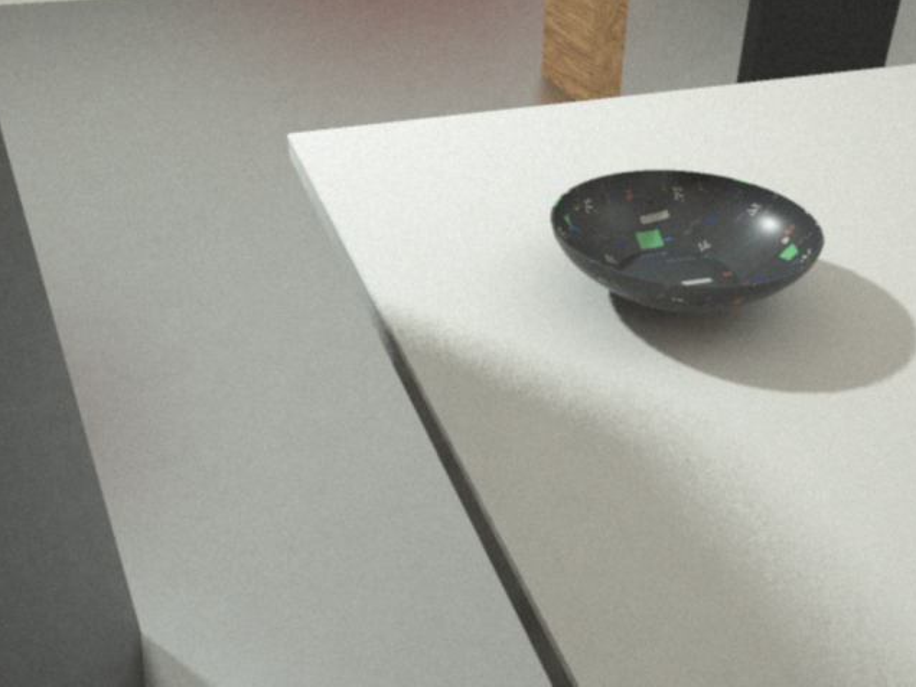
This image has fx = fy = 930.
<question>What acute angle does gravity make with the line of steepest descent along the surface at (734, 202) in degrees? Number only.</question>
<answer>37</answer>
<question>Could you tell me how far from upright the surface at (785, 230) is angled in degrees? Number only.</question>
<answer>40</answer>
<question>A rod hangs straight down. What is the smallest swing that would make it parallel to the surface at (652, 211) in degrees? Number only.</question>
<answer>50</answer>
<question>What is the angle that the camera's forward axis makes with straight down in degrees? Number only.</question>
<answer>57</answer>
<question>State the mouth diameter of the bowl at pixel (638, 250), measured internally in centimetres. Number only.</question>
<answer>20.0</answer>
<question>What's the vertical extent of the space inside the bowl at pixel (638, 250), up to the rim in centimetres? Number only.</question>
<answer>5.0</answer>
